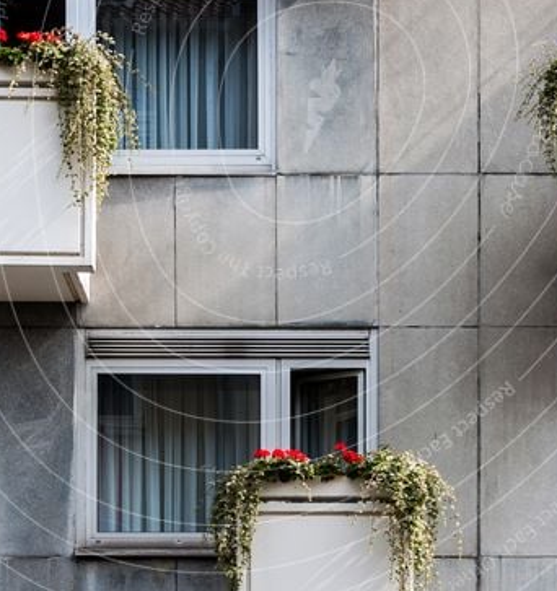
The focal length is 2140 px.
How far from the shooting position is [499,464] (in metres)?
14.2

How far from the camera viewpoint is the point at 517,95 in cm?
1434

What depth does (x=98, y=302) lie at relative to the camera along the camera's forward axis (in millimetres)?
14375

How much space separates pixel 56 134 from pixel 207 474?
2682mm

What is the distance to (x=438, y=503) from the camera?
45.6 ft

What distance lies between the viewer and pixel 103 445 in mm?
14557

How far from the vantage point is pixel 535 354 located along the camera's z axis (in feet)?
46.7

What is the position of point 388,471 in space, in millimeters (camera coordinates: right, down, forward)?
(675, 1076, 13209)

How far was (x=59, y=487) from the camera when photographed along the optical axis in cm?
1432

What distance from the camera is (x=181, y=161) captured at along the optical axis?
47.6 ft

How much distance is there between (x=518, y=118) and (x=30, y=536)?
4.27 meters

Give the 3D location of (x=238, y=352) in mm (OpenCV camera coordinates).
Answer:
(-267, 381, 14411)

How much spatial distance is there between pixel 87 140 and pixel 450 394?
2989 mm

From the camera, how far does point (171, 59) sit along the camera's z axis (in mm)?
14761

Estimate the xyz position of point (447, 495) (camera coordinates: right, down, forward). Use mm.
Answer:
(1103, 1307, 14086)

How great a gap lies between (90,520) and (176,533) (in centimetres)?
59

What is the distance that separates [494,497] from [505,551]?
0.36 m

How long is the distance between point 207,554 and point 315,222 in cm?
230
